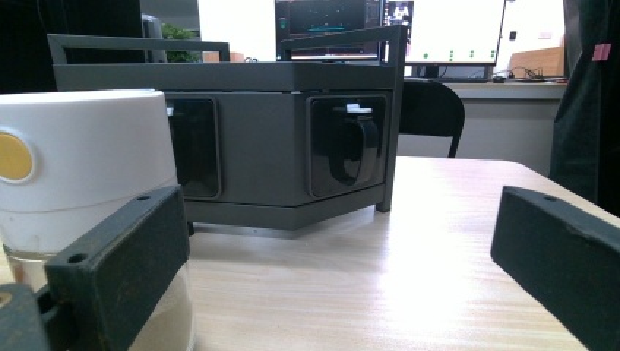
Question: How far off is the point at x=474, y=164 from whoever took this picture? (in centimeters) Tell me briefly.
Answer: The distance from the camera to the point at x=474, y=164 is 46.9 centimeters.

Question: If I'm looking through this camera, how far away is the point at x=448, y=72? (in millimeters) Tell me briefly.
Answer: From the lens, the point at x=448, y=72 is about 1813 millimeters away.

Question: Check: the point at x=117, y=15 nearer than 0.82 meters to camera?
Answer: No

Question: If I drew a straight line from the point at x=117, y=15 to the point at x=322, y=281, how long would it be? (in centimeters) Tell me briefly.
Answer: The distance separating the point at x=117, y=15 and the point at x=322, y=281 is roughly 164.3 centimeters.

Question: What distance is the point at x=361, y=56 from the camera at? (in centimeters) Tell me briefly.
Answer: The point at x=361, y=56 is at a depth of 187.3 centimeters.

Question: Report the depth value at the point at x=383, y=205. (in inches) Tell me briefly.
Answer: The distance between the lens and the point at x=383, y=205 is 10.4 inches.

